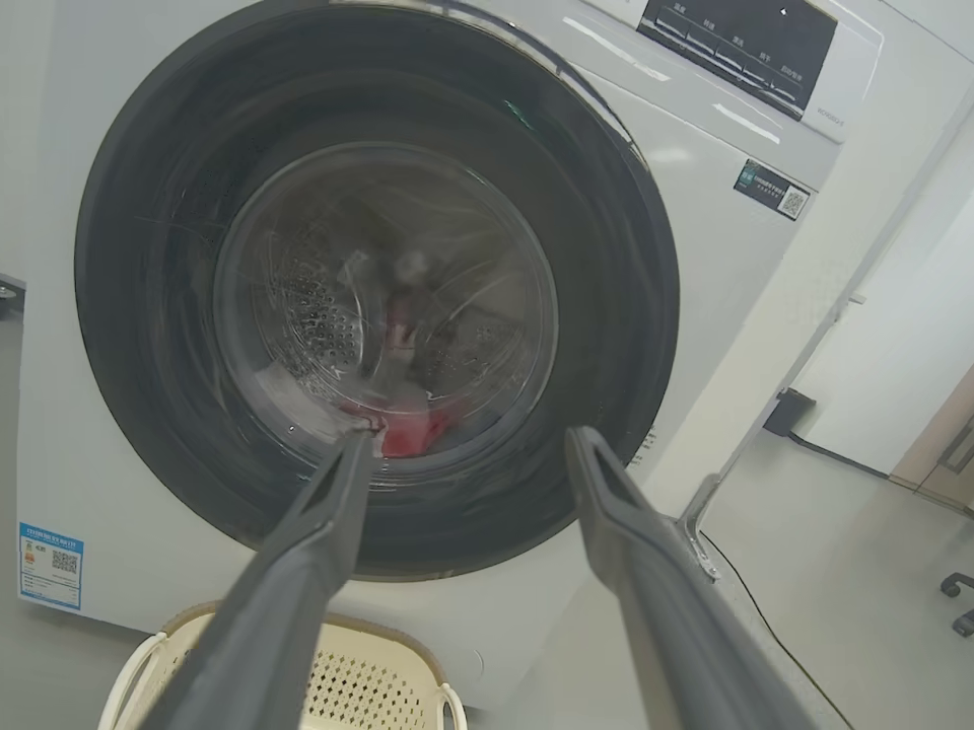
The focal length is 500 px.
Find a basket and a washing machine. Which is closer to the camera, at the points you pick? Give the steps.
Basket: at (374, 690), depth ≈ 47.9 cm
Washing machine: at (415, 219), depth ≈ 39.4 cm
Compare the depths: 39.4 < 47.9
Closer: washing machine
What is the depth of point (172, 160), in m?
0.319
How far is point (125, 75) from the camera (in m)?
0.304
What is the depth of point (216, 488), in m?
0.395
